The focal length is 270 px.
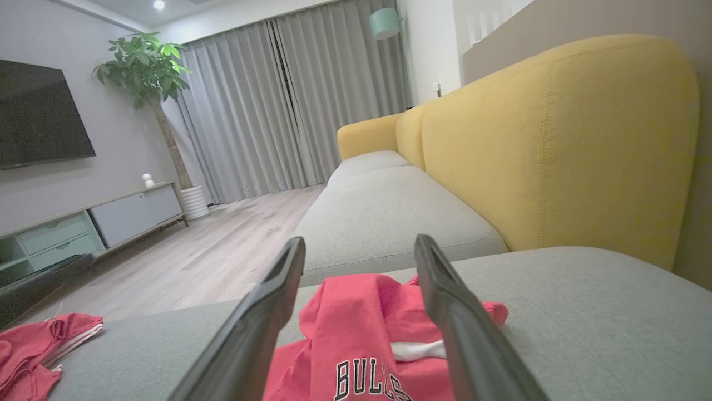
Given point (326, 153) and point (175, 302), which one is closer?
point (175, 302)

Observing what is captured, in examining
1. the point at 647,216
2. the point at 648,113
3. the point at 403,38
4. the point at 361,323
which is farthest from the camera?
the point at 403,38

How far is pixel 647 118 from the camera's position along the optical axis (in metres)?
0.429

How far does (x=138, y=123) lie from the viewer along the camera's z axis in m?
2.818

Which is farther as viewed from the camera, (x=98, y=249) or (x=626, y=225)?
(x=98, y=249)

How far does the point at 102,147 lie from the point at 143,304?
6.318 feet

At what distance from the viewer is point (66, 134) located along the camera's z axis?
2021 mm

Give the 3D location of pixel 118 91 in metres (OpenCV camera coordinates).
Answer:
(-2.378, -1.323, 2.650)

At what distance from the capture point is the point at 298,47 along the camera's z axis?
3.267 metres

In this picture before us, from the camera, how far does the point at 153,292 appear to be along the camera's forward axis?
4.845 feet

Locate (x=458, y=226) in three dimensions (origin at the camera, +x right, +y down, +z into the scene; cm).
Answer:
(23.5, 0.8, 62.7)

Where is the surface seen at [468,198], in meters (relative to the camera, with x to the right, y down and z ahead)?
(0.342, -0.075, 0.832)

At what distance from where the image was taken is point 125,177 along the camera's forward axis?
2569 mm

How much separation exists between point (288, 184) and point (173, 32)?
2270 mm

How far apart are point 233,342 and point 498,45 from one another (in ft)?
4.785

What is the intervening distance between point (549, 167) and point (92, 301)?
2.222 metres

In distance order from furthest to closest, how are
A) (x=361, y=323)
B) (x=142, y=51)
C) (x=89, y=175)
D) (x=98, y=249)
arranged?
(x=142, y=51)
(x=89, y=175)
(x=98, y=249)
(x=361, y=323)

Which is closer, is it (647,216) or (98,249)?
(647,216)

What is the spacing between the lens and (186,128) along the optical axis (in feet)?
11.795

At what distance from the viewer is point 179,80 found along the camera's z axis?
282.3 cm

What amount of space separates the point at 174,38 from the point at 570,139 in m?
4.345

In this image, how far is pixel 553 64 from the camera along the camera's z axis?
0.456 metres

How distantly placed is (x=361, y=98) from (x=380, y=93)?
0.807ft
